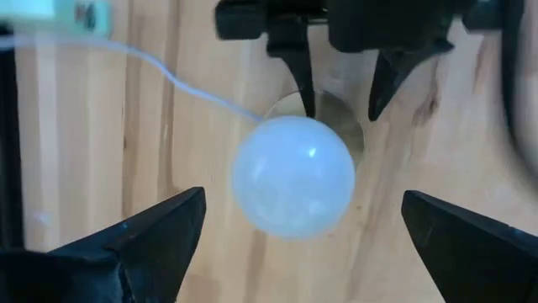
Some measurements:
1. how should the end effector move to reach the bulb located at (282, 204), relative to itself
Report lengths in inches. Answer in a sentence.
Using the gripper's own axes, the move from the fingertips to the bulb located at (282, 204) is 0.2 inches left, 0.3 inches down and 0.5 inches forward.
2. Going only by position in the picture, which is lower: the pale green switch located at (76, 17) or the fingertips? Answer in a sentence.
In the picture, the fingertips appear lower than the pale green switch located at (76, 17).
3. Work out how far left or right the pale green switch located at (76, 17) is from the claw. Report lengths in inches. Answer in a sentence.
Measured sideways from the fingers, the position of the pale green switch located at (76, 17) is 7.7 inches left.
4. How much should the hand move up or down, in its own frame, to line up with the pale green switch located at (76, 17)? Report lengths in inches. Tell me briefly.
You'd move 3.5 inches up.
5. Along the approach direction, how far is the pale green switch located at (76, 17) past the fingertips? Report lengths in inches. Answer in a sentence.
Depth-wise, along the approach, the pale green switch located at (76, 17) lies in front of the fingers by 7.3 inches.
